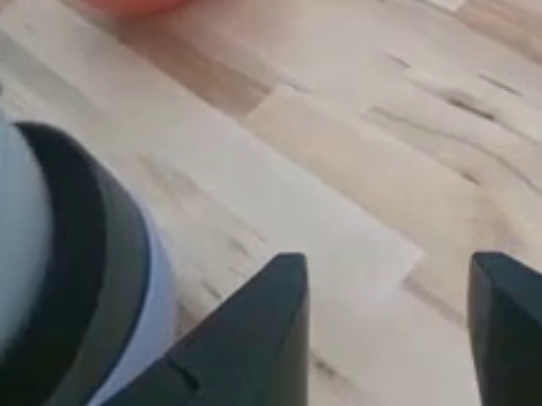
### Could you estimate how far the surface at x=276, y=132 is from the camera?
471 mm

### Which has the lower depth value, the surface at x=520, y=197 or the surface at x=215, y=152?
The surface at x=520, y=197

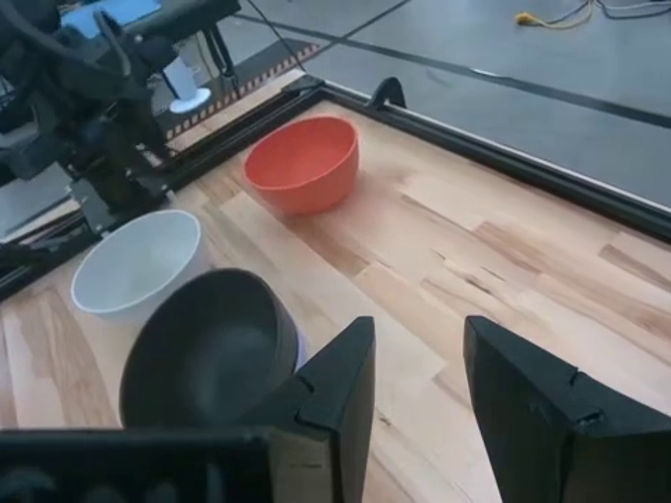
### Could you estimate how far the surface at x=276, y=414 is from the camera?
63 mm

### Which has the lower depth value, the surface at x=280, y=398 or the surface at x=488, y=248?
The surface at x=280, y=398

